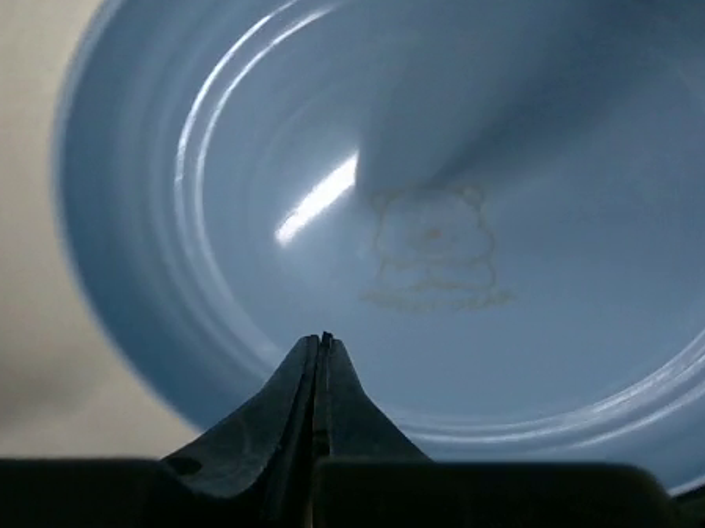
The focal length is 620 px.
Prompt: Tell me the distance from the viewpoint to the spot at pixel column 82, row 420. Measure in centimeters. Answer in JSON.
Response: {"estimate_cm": 27.7}

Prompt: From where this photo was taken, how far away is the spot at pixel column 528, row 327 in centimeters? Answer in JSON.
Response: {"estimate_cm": 18.8}

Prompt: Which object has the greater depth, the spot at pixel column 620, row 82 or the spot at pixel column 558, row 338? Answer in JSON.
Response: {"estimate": "spot at pixel column 558, row 338"}

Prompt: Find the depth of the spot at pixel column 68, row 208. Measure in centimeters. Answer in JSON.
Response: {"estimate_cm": 17.2}

